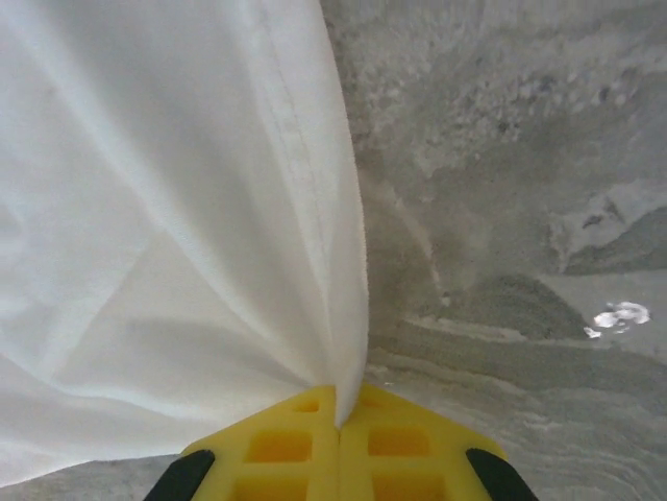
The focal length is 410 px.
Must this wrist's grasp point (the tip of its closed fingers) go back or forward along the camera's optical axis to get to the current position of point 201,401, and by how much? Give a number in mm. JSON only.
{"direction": "forward", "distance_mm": 25}

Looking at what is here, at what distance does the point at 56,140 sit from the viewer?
0.108m

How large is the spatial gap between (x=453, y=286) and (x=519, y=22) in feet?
0.170

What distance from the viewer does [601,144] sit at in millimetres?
73

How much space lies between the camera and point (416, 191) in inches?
3.37

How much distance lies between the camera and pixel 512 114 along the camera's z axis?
76mm

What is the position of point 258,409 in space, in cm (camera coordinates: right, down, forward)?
(-2.1, 4.4, 11.3)

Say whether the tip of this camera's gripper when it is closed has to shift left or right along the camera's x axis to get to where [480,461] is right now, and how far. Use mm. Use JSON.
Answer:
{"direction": "right", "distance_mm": 20}

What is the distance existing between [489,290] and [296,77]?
6.1 centimetres

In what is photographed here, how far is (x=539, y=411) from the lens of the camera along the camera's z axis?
0.091 meters

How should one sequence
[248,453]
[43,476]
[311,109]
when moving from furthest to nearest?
[43,476] > [311,109] > [248,453]

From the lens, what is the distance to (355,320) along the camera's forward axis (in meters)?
0.095

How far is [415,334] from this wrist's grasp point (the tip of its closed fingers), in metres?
0.024

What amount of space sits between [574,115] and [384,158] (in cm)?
3.6

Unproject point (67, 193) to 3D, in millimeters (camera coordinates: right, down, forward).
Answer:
(-75, -16, 112)

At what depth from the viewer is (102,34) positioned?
9.5cm

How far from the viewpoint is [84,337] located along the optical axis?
0.126 meters

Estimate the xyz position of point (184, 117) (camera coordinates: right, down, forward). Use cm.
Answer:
(-3.6, -3.2, 9.7)

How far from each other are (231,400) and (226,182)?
0.061 meters

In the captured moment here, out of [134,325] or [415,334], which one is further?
[134,325]

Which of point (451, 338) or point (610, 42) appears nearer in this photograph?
point (610, 42)

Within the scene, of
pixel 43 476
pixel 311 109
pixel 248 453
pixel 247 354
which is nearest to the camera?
pixel 248 453

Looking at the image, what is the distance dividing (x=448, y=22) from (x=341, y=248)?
0.050 m

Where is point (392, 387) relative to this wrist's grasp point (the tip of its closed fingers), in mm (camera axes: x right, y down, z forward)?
(13, -1, 8)

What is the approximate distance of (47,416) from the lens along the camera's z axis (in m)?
0.142

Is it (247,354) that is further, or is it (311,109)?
(247,354)

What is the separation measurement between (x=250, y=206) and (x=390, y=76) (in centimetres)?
4.3
